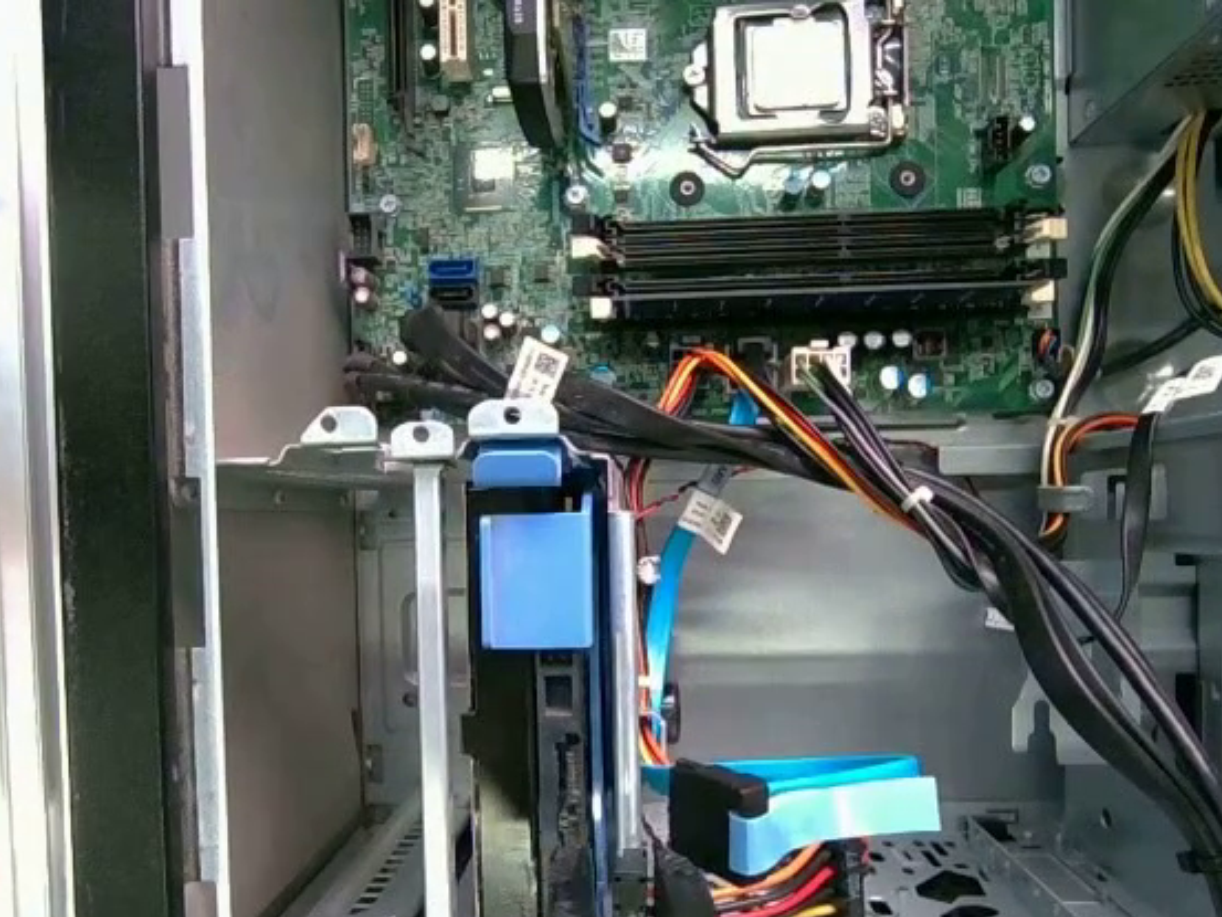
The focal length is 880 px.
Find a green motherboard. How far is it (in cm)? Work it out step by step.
Position in the image: (447, 177)
Endpoints: (350, 206), (1057, 206)
Size in the image = 1057 - 350 = 707 px
Real size: about 24.4 cm
Depth = focal length * real size / size in the image = 880 * 24.4 / 707 = 30.4 cm
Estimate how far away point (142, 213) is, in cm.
15.5
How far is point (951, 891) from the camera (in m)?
0.27
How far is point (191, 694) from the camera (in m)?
0.16
